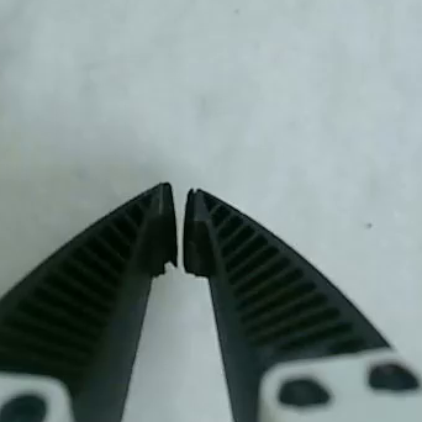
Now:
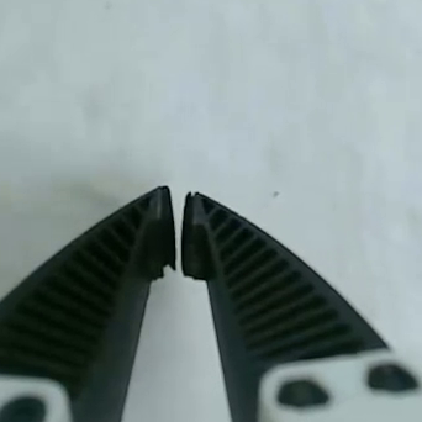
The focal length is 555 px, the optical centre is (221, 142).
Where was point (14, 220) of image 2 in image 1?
[103, 199]
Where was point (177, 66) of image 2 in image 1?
[286, 73]
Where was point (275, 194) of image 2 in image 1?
[362, 218]
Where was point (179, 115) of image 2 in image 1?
[280, 123]
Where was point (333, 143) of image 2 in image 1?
out of view
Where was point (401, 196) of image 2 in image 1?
out of view
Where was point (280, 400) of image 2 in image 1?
on the gripper
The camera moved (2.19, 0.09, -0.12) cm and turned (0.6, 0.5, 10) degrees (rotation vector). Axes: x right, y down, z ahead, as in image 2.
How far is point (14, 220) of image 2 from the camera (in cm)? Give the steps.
In image 1: (103, 199)
Lens distortion: small
Without the rotation = (103, 199) rotated by (-0.6, -0.5, -10) degrees = (110, 225)
Disparity in x = 110 - 14 = 96 px
Pixels from centre = 110 - 221 = -111 px
Depth = (focal length · move right - pixels from centre · move ahead) / disparity = (555 · 2.19 - (-111) · (-0.12)) / 96 = (1215.45 - 13.32) / 96 = 1202.13 / 96 = 12.5 cm
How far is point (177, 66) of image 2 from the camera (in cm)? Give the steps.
In image 1: (286, 73)
Lens distortion: small
Without the rotation = (286, 73) rotated by (-0.6, -0.5, -10) degrees = (269, 69)
Disparity in x = 269 - 177 = 92 px
Pixels from centre = 269 - 221 = 48 px
Depth = (focal length · move right - pixels from centre · move ahead) / disparity = (555 · 2.19 - 48 · (-0.12)) / 92 = (1215.45 - (-5.76)) / 92 = 1221.21 / 92 = 13.3 cm
